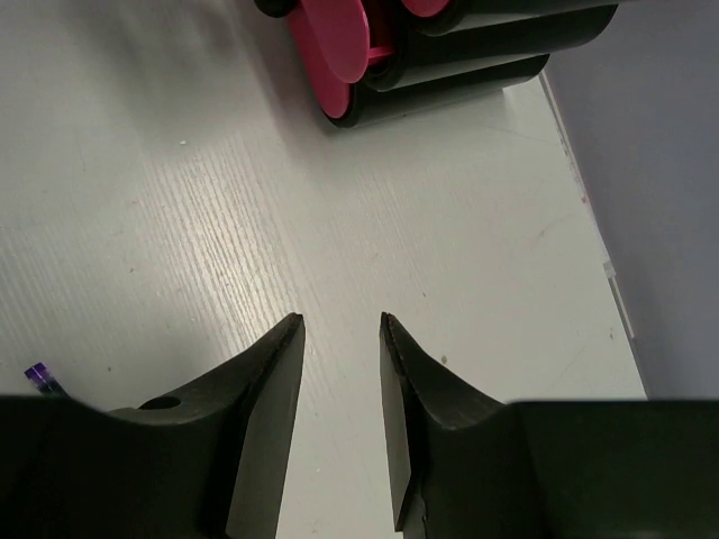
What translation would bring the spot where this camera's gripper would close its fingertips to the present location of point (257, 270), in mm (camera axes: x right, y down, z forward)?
(-64, -21, 153)

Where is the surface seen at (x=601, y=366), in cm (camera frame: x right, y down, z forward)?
(24.0, 9.0, 43.3)

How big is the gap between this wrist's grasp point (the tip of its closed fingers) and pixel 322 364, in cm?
17.3

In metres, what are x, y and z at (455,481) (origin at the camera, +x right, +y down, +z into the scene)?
(0.012, 0.025, 0.054)

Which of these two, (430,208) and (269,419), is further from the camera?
(430,208)

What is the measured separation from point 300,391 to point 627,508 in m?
0.290

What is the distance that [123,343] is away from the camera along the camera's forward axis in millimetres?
264

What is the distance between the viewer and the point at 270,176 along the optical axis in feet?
1.025

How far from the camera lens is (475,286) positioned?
0.378 m

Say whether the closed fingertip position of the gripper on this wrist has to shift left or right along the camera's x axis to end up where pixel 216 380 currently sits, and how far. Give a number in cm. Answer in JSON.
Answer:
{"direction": "left", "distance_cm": 2.3}

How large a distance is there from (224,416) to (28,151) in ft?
0.886

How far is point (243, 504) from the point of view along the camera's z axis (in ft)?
0.246

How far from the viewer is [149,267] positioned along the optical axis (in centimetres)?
27.4

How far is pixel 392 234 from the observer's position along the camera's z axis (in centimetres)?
34.9

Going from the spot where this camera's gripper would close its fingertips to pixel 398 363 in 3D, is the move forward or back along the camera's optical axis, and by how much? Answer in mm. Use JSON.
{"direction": "back", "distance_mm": 48}

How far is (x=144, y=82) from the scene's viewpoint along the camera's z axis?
0.284 metres

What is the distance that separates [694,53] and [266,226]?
0.358 m

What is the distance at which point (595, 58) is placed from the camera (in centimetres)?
40.9

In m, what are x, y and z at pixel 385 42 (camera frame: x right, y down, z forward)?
(0.014, -0.128, 0.239)

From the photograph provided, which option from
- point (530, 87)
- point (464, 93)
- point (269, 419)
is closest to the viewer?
point (269, 419)

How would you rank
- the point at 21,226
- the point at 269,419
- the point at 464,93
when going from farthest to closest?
the point at 464,93, the point at 21,226, the point at 269,419

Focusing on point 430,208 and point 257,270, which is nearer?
point 257,270

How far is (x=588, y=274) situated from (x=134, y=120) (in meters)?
0.417

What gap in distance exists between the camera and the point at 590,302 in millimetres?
435

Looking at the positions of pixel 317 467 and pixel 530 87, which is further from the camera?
pixel 530 87

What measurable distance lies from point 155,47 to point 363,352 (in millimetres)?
253

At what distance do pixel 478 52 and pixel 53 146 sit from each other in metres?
0.263
